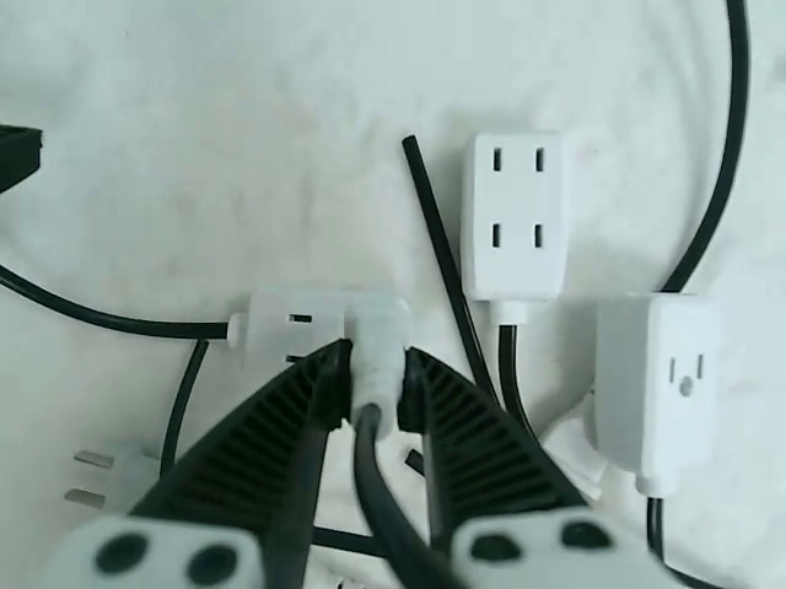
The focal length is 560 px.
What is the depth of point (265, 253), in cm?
19.1
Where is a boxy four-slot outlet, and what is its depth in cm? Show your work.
Pixel: (516, 215)
Edge pixels: (515, 134), (515, 300)
Size in the image = 300 - 134 = 166 px
Actual size ~ 4.8 cm
Distance = focal length * actual size / size in the image = 560 * 4.8 / 166 = 16.2 cm
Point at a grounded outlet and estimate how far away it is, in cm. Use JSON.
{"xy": [657, 374], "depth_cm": 14.8}
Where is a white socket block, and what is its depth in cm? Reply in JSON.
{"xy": [285, 329], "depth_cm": 18.7}
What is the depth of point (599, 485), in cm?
17.8
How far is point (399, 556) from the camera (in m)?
0.08
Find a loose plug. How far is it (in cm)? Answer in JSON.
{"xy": [124, 471], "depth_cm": 18.5}
